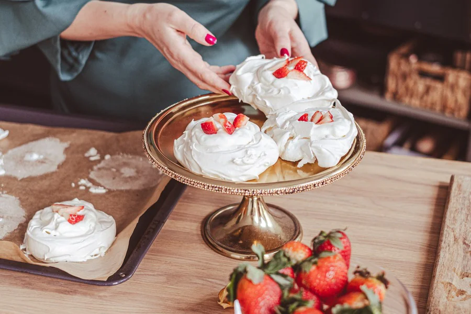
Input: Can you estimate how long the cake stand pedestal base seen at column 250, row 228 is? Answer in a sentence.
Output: At its longest, the cake stand pedestal base seen at column 250, row 228 measures roughly 93 mm.
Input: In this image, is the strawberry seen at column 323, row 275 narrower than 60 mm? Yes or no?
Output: yes
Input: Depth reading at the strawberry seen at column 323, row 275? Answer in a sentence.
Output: From the viewpoint of this photo, the strawberry seen at column 323, row 275 is 577 mm away.
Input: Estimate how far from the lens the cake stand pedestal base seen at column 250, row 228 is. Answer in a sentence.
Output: The estimated depth of the cake stand pedestal base seen at column 250, row 228 from the camera is 738 mm.
